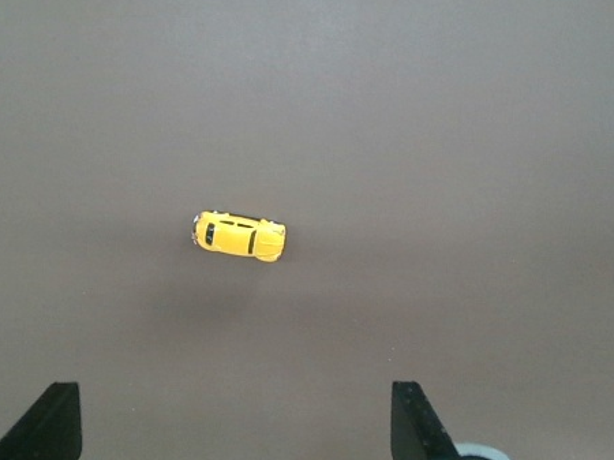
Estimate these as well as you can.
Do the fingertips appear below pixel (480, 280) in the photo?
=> Yes.
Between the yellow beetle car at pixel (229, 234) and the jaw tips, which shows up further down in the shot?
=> In the shot, the jaw tips appear further down.
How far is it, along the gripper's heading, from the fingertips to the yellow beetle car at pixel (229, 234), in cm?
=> I'd say 44.4 cm.
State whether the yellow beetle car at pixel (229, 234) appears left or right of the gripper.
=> Left, judging by the image.
